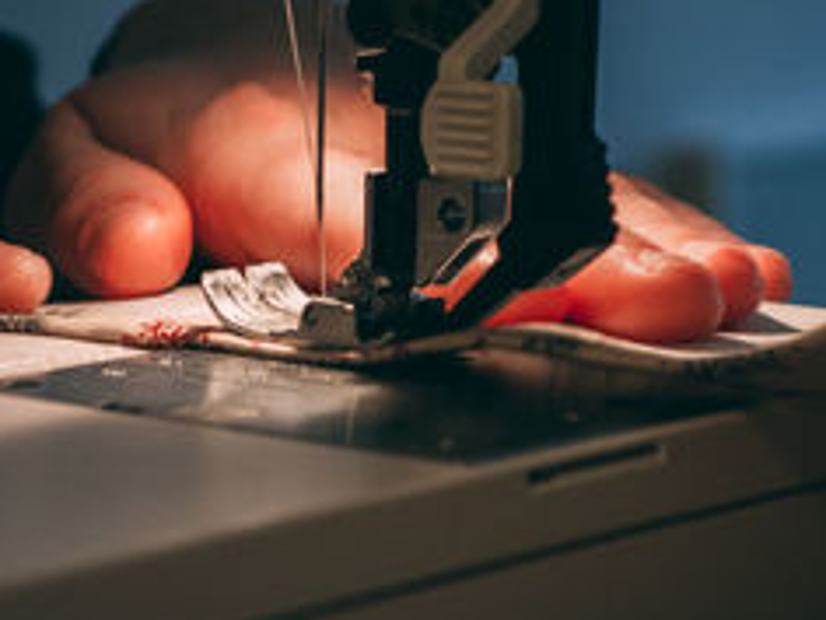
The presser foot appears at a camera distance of 23 cm.
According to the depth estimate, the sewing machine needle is 23 cm from the camera.
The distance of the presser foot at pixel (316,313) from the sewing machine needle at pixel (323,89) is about 2 cm.
